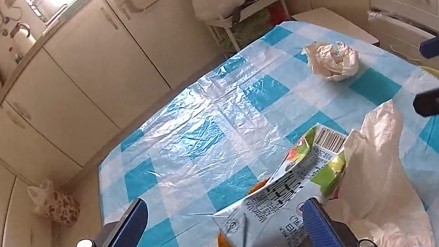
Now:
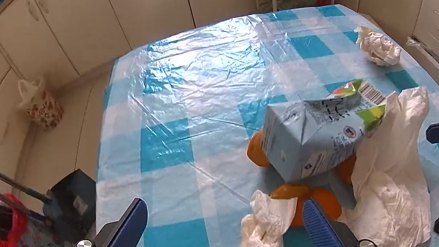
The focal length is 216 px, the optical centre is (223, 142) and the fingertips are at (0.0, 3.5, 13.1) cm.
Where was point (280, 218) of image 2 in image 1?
out of view
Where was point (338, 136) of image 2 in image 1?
[289, 222]
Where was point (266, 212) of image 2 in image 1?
out of view
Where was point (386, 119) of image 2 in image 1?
[350, 165]
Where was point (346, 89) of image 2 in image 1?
[300, 147]
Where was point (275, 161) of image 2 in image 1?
out of view
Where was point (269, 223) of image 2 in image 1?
out of view
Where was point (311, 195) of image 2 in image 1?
out of view
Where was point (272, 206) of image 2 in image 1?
out of view
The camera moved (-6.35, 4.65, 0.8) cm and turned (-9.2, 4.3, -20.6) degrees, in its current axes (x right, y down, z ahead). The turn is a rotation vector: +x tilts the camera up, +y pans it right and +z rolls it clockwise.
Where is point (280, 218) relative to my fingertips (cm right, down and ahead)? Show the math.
Same point in image 1: out of view, so can't triangulate
Depth ≈ 13.8 cm
Right of the camera ≈ 3.9 cm
Down from the camera ≈ 5.2 cm
Offset = (right, down, depth) − fingertips = (3.9, 5.2, 13.8) − (0.0, 3.5, 13.1) = (3.9, 1.7, 0.7) cm
If I closed now, would that point be between the fingertips? no
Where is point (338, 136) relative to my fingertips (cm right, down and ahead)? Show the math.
Same point in image 1: (289, 222)
Lens distortion: too large to triangulate
Depth ≈ 13.5 cm
Right of the camera ≈ 7.9 cm
Down from the camera ≈ -0.4 cm
Offset = (right, down, depth) − fingertips = (7.9, -0.4, 13.5) − (0.0, 3.5, 13.1) = (7.9, -3.9, 0.4) cm
If I closed now, would that point be between the fingertips? no
